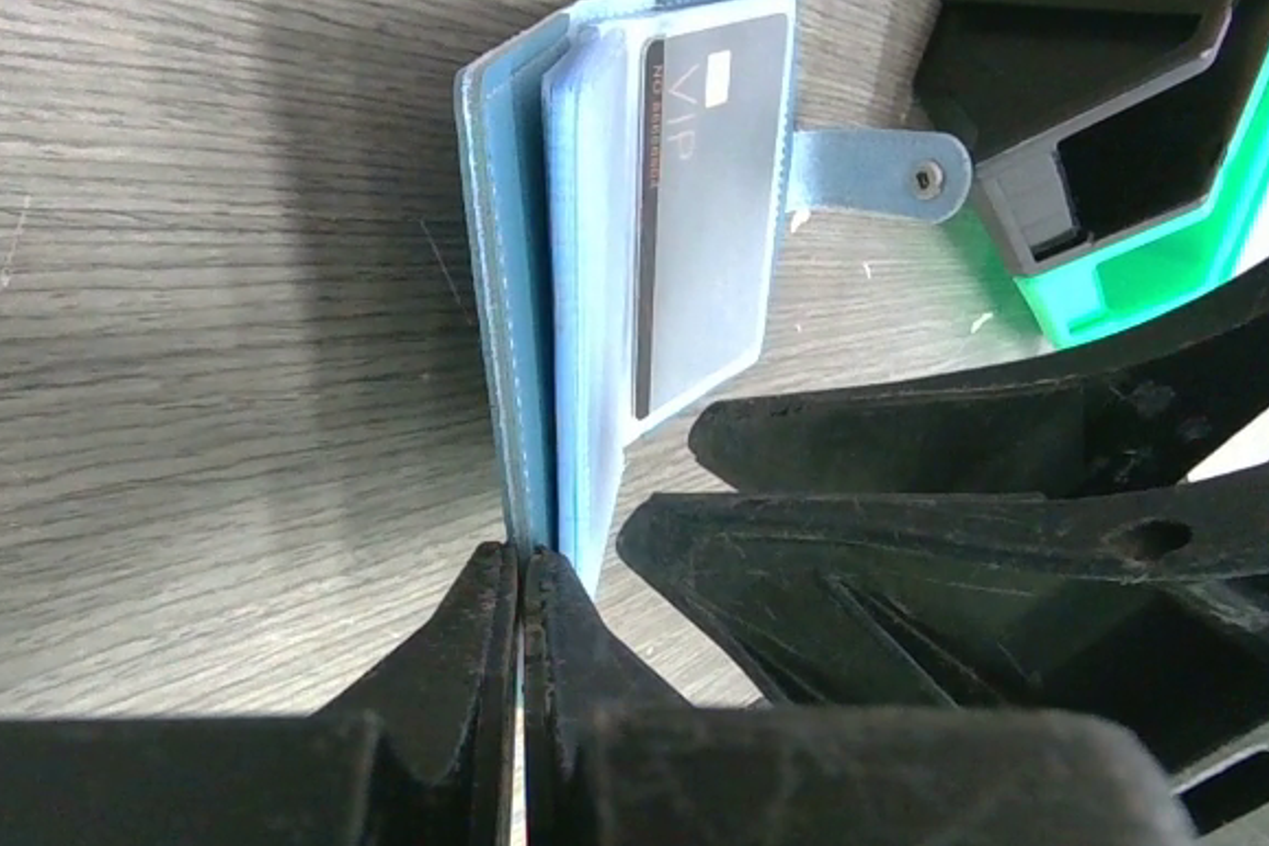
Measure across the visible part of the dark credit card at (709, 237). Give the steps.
Physical size ≈ 8.5 cm
Edges: (705, 384), (716, 29)
Apparent size = sqrt((716 - 705)^2 + (384 - 29)^2) = 355 px
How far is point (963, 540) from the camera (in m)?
0.13
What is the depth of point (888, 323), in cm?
36.0
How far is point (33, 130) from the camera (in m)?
0.11
